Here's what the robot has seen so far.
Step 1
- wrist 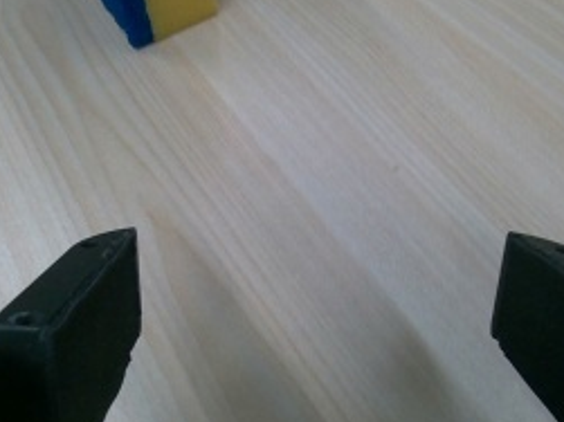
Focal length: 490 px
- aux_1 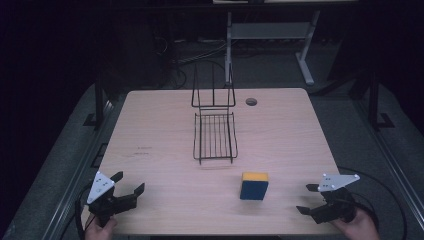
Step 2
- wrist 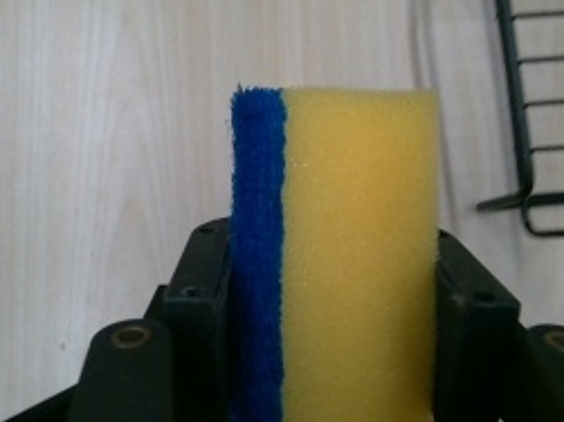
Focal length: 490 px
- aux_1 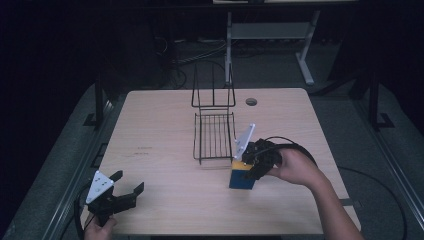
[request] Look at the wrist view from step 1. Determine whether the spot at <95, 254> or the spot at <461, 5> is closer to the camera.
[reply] The spot at <95, 254>.
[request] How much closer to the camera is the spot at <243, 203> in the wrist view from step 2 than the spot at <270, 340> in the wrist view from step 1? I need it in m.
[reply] 0.049 m.
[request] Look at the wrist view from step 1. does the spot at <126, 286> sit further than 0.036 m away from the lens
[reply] Yes.
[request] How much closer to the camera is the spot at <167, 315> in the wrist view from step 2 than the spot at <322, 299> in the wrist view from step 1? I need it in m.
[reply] 0.062 m.
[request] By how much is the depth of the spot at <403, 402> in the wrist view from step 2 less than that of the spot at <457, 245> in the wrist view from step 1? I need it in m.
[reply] 0.062 m.
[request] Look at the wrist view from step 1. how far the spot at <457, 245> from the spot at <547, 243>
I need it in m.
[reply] 0.051 m.
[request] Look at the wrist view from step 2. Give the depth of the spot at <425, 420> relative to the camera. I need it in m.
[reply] 0.079 m.
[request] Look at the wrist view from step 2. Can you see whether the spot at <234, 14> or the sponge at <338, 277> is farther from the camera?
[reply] The spot at <234, 14>.
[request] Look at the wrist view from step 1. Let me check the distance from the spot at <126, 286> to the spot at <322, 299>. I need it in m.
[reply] 0.062 m.
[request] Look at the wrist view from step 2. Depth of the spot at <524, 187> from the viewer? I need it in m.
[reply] 0.180 m.
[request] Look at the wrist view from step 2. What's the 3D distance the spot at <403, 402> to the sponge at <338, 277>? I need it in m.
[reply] 0.023 m.
